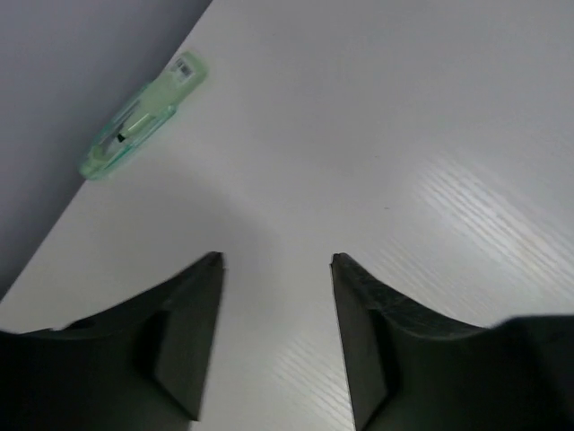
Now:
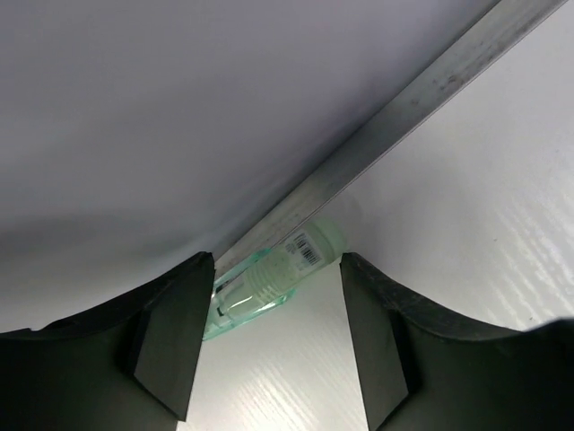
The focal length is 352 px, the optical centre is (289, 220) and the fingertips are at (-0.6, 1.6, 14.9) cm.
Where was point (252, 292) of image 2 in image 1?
[147, 109]
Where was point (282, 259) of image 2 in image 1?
[168, 77]
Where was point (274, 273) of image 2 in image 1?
[163, 89]
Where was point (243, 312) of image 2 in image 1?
[140, 130]
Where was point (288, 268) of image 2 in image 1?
[172, 82]
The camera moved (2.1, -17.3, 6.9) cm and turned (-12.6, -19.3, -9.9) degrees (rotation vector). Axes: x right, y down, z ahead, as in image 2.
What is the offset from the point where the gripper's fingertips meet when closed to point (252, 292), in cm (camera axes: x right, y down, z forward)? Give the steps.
Match in image 1: (147, 109)
Lens distortion: small
With the camera's turn undone = (147, 109) rotated by (12.6, 19.3, 9.9) degrees = (293, 13)
Disparity in y = 13 − 292 = -279 px
Pixels from centre = 13 − 220 = -207 px
Depth = (focal length × move down − pixels from centre × move ahead) ÷ disparity = (352 × (-17.3) − (-207) × 6.9) ÷ (-279) = (-6089.6 − (-1428.3)) ÷ (-279) = -4661.3 ÷ (-279) = 16.7 cm
Right of the camera = (x − centre x) × depth ÷ focal length = (252 − 289) × 16.7 ÷ 352 = -1.8 cm
Down from the camera = (y − centre y) × depth ÷ focal length = (292 − 220) × 16.7 ÷ 352 = 3.4 cm
Offset = (right, down, depth) − fingertips = (-1.8, 3.4, 16.7) − (-0.6, 1.6, 14.9) = (-1.2, 1.8, 1.8) cm
Between the fingers? no
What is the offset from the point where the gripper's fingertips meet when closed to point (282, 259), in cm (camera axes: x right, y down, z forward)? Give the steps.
Match in image 1: (168, 77)
Lens distortion: small
With the camera's turn undone = (168, 77) rotated by (12.6, 19.3, 9.9) degrees = (319, -25)
Disparity in y = -25 − 259 = -284 px
Pixels from centre = -25 − 220 = -245 px
Depth = (focal length × move down − pixels from centre × move ahead) ÷ disparity = (352 × (-17.3) − (-245) × 6.9) ÷ (-284) = (-6089.6 − (-1690.5)) ÷ (-284) = -4399.1 ÷ (-284) = 15.5 cm
Right of the camera = (x − centre x) × depth ÷ focal length = (282 − 289) × 15.5 ÷ 352 = -0.3 cm
Down from the camera = (y − centre y) × depth ÷ focal length = (259 − 220) × 15.5 ÷ 352 = 1.7 cm
Offset = (right, down, depth) − fingertips = (-0.3, 1.7, 15.5) − (-0.6, 1.6, 14.9) = (0.3, 0.1, 0.6) cm
Between the fingers? yes
